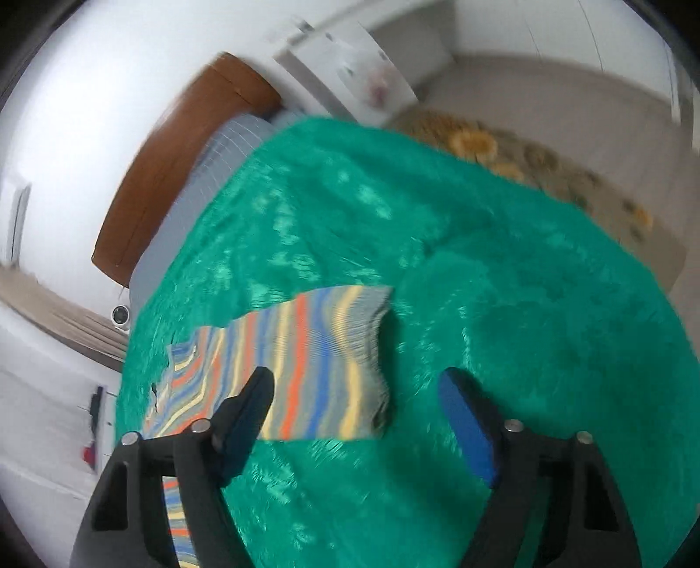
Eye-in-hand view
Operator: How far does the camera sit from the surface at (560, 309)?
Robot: 11.3 cm
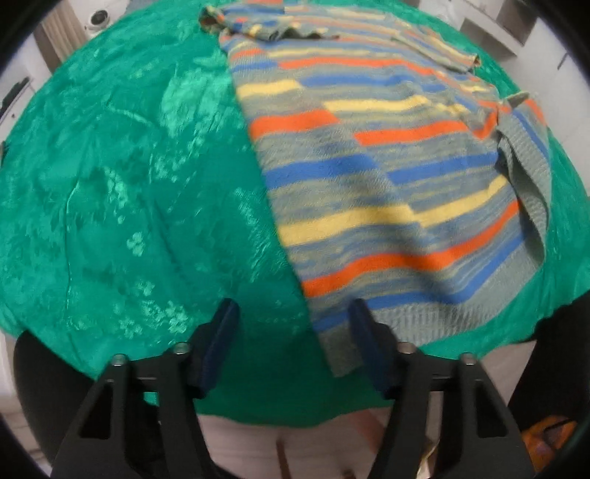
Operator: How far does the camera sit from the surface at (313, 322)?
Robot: 10.3 cm
